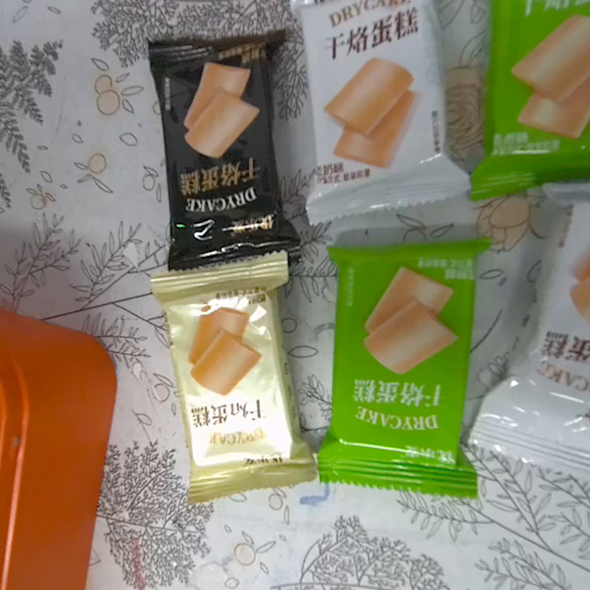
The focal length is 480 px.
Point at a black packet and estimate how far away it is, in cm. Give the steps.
Location: (231, 223)
Opposite edges: (216, 40), (233, 259)
Apparent size = sqrt((233 - 216)^2 + (259 - 40)^2) = 220 px
Real size ≈ 7.8 cm
Depth = focal length * real size / apparent size = 480 * 7.8 / 220 = 17.0 cm
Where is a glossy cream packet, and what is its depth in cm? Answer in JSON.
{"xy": [231, 376], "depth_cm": 17.6}
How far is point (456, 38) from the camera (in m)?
0.164
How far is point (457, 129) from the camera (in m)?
0.165
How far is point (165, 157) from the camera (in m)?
0.197
